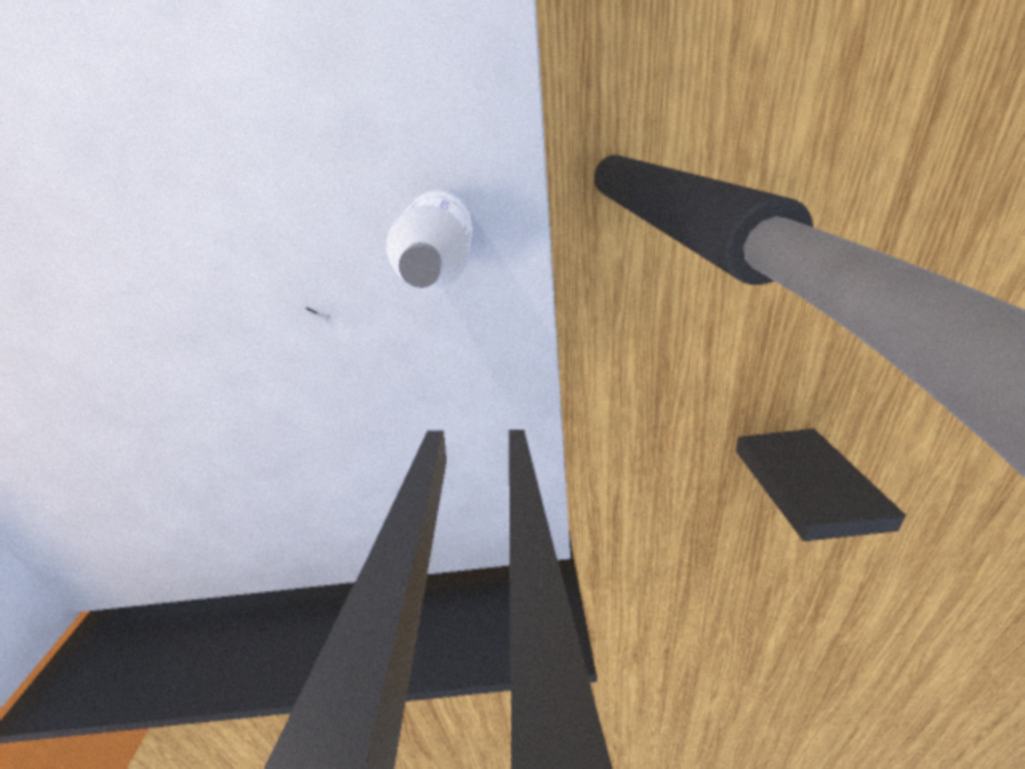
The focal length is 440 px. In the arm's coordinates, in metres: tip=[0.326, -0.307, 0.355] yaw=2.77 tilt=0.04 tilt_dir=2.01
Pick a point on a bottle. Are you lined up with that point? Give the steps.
Bottle: at (430, 237)
Going straight down, the gripper lands at: (486, 219)
Error right in the image ≈ -0.040 m
Error up in the image ≈ 0.012 m, after correcting for the viewing angle (in raw pixels, the point is below the landing spot)
Image right, in the arm's axes = (cos(yaw), sin(yaw)) = (cos(2.77), sin(2.77)) = (-0.932, 0.363)
Image up, in the arm's axes = (-sin(yaw), cos(yaw)) = (-0.363, -0.932)
Move = error right · image right + error up · image up = -0.040 · (-0.932, 0.363) + 0.012 · (-0.363, -0.932) = (0.033, -0.026) m
Goal = tip + move = (0.326, -0.307) + (0.033, -0.026) = (0.359, -0.333) m
Distance to move = √(0.033² + (-0.026)²) = 0.042 m
Lined up (within 0.02 m)? 0.042 ≥ 0.02, so no
